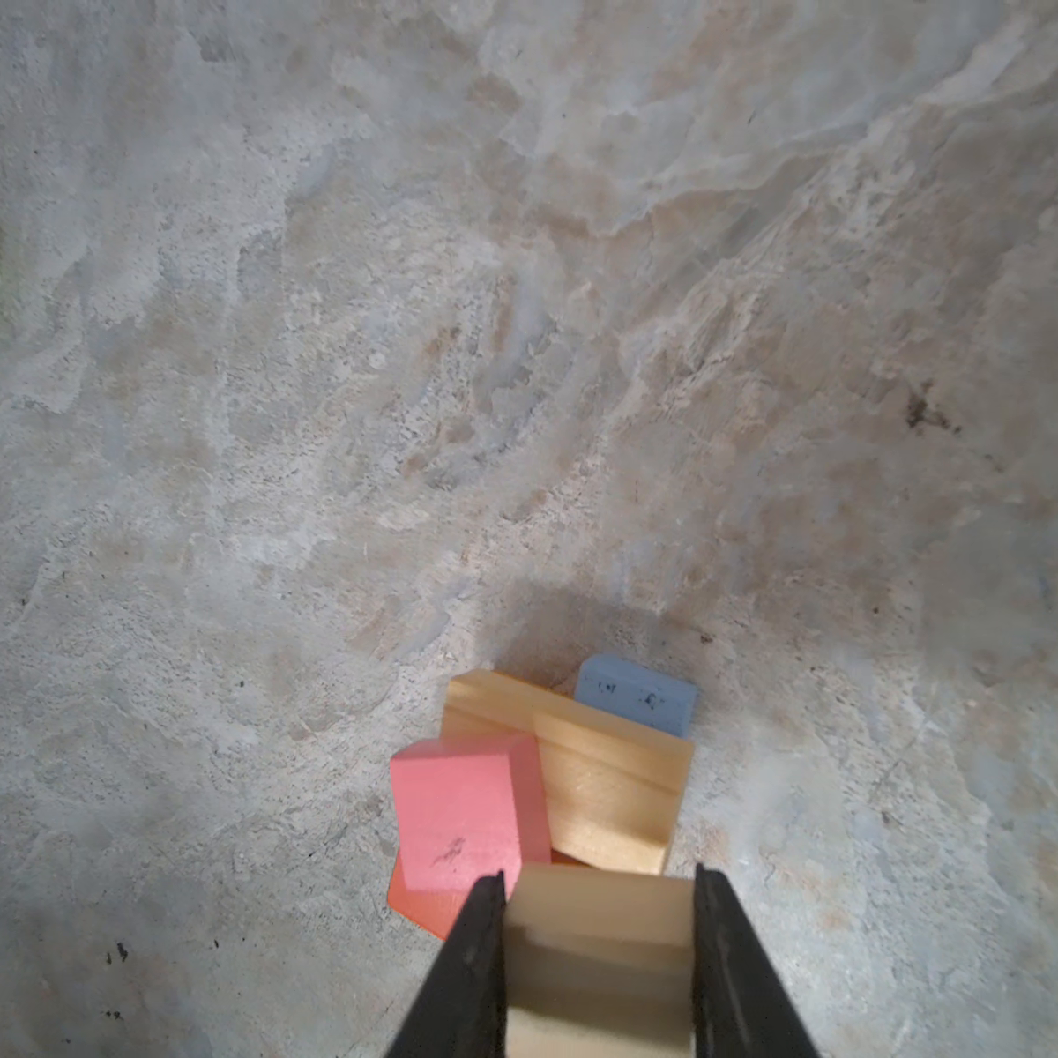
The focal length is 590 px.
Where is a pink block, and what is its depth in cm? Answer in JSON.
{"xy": [462, 814], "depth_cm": 12.8}
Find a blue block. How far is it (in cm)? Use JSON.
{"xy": [636, 697], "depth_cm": 14.5}
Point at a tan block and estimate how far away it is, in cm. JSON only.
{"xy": [599, 951], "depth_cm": 8.2}
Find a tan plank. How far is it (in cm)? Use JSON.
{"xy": [591, 769], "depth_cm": 13.4}
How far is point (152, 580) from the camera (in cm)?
21.1
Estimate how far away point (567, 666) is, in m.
0.167
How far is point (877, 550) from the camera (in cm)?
14.2
